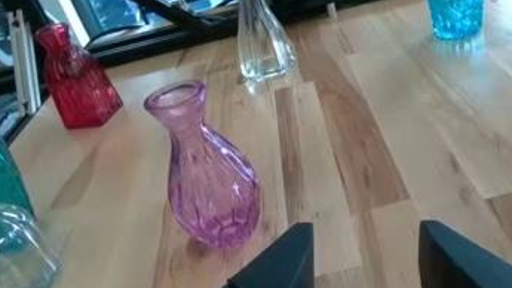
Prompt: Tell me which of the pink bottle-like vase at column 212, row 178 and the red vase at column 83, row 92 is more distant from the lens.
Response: red vase

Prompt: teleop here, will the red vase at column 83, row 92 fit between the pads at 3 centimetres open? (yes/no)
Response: no

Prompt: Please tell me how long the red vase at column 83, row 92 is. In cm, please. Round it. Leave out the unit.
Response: 12

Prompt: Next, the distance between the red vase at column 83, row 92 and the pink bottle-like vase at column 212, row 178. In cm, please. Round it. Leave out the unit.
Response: 32

